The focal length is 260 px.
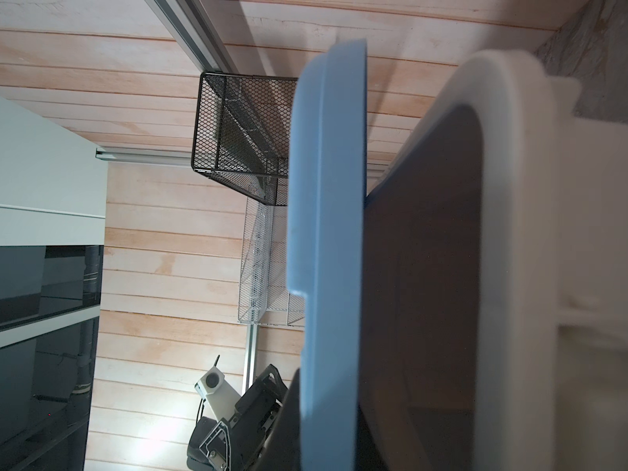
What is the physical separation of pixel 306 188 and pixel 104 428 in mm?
1138

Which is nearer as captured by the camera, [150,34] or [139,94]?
[150,34]

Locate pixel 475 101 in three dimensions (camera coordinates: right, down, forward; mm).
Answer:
(44, -34, 69)

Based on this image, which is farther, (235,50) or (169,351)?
(169,351)

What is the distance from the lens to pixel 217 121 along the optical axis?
0.313 metres

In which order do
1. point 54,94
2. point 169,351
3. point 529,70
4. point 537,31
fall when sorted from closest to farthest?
1. point 529,70
2. point 537,31
3. point 54,94
4. point 169,351

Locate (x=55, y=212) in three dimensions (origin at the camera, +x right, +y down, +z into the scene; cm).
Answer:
(-162.7, -13.8, 168.0)

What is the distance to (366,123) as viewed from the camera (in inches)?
2.56

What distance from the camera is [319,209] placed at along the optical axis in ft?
0.206

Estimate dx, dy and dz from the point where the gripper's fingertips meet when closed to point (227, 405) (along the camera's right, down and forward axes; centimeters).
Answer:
(-14.3, 21.5, 34.8)

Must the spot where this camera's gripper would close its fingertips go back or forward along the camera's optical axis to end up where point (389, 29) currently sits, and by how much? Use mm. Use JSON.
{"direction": "forward", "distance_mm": 189}

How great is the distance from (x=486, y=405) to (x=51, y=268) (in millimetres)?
2860

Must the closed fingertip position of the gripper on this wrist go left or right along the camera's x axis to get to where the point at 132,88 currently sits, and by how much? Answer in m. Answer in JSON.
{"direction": "left", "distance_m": 0.328}

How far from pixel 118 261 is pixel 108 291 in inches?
3.58

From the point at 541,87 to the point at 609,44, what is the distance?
0.261m

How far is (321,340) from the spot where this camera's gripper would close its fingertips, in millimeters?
45

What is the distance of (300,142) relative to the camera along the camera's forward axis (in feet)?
0.221

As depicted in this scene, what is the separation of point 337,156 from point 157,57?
0.460 metres

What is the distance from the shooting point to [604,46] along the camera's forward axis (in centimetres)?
20.5

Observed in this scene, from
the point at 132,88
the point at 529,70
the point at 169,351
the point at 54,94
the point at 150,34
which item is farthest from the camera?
the point at 169,351

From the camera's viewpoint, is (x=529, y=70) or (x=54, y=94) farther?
(x=54, y=94)

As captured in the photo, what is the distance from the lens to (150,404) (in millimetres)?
814

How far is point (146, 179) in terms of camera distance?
2.673 feet

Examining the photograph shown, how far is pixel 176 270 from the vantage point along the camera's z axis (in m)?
0.813

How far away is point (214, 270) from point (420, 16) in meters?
0.746

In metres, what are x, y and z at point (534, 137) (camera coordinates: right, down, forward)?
(0.046, -0.019, 0.053)

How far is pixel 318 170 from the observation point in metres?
0.064
